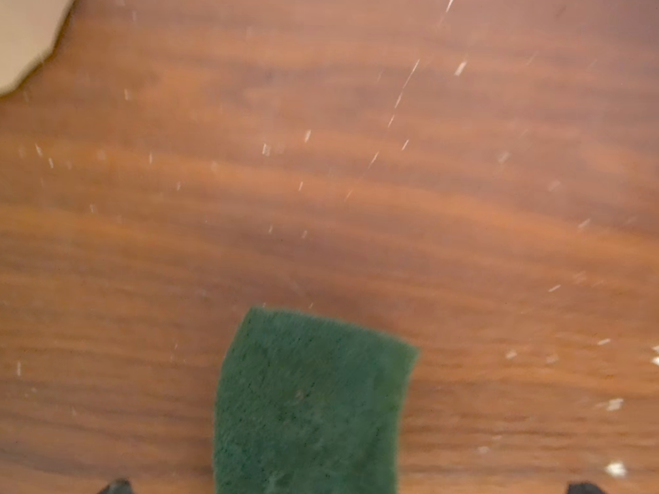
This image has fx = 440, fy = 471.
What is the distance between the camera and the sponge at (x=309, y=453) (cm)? The sponge at (x=309, y=453) sits 15.2 centimetres from the camera.
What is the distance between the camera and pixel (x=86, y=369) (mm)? From the lens, pixel (x=86, y=369) is about 175 millimetres away.
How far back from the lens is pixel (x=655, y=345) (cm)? Pixel (x=655, y=345) is at a depth of 19.7 centimetres.
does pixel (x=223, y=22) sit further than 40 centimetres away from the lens no
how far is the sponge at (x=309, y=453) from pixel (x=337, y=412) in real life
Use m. From pixel (x=337, y=412) to the sponge at (x=309, y=453) it is 0.015 metres.
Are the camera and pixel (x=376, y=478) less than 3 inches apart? no
